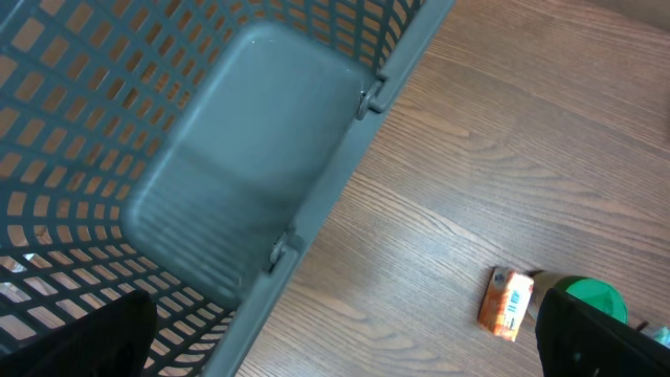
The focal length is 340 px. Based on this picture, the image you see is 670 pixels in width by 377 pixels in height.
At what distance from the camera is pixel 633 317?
16.38 inches

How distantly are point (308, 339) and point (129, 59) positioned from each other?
38.7 centimetres

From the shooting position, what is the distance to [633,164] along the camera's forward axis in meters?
0.44

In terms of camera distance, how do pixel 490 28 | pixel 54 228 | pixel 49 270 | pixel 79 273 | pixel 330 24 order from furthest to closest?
pixel 490 28 > pixel 330 24 > pixel 54 228 > pixel 79 273 > pixel 49 270

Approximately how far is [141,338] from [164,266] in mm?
386

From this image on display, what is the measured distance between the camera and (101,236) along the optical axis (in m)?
0.41

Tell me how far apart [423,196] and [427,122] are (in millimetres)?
104

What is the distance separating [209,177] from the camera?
455 millimetres

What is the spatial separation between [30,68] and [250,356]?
1.257 feet

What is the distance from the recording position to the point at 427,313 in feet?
1.43

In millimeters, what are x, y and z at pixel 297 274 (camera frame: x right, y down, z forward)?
(-52, 113, 454)

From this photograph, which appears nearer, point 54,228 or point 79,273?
point 79,273

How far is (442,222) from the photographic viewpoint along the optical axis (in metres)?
0.45

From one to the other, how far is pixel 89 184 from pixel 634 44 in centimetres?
72.8

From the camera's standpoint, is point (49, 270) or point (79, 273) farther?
point (79, 273)

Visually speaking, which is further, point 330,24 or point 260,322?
point 330,24

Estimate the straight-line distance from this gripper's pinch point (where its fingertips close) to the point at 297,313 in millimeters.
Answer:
377

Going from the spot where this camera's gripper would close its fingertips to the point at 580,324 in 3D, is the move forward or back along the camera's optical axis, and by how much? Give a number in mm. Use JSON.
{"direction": "back", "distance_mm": 35}

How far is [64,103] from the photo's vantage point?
12.26 inches

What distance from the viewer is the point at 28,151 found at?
30.3 centimetres

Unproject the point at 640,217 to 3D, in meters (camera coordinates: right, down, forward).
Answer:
(0.391, 0.035, 0.433)

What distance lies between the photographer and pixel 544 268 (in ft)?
1.42

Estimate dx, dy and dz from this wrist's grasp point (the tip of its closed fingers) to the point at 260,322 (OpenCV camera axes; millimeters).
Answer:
(-39, 35, 82)

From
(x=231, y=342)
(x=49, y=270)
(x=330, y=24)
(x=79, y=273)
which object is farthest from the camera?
(x=330, y=24)

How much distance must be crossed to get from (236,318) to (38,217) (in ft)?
0.97

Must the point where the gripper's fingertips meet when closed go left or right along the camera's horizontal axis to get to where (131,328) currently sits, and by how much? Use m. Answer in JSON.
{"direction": "left", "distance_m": 0.052}

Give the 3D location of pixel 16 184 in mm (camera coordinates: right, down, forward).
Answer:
(-295, -5, 310)
